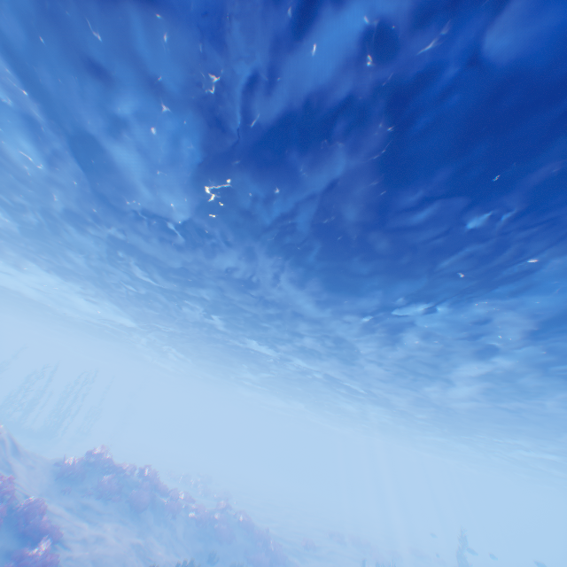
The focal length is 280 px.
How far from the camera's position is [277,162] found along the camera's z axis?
780 cm

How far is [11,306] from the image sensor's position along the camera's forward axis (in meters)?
40.3

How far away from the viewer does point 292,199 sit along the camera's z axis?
28.9ft

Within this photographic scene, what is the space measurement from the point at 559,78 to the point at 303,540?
3154 centimetres

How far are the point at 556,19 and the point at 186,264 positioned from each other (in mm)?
13989

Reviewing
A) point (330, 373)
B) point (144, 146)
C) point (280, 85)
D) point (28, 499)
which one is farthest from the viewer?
point (330, 373)

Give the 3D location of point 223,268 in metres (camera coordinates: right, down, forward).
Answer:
(-2.92, -0.71, 13.82)

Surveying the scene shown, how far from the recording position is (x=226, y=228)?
1096 cm

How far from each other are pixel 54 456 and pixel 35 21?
3294 centimetres

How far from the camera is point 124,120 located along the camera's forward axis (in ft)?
26.2

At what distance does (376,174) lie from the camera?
732 cm

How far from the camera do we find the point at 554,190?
644cm

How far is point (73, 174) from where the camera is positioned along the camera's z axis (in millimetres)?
10695

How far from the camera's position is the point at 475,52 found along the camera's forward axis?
4.85 metres

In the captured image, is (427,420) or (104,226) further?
(427,420)

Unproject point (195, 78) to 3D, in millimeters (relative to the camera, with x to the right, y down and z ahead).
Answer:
(-2011, -4680, 6469)

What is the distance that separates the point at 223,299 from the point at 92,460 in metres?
12.1

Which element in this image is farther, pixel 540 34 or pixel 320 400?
pixel 320 400

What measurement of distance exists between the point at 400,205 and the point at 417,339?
30.3 feet

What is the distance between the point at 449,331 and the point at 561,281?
16.6 ft

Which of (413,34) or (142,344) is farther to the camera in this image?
(142,344)

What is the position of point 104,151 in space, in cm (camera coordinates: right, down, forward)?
(-584, -429, 923)

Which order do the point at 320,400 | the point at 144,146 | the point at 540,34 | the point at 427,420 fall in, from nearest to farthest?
the point at 540,34 < the point at 144,146 < the point at 427,420 < the point at 320,400
